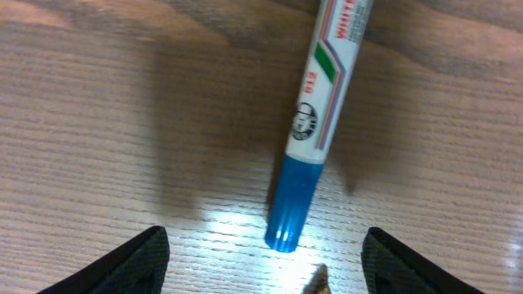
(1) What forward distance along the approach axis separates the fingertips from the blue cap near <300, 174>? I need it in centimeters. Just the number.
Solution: 1.0
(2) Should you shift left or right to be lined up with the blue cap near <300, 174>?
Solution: right
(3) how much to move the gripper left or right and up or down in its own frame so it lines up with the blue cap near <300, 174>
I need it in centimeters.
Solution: right 1.4, up 2.2
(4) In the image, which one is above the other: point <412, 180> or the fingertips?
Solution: point <412, 180>
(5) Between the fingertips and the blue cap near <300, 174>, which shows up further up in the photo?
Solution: the blue cap near <300, 174>
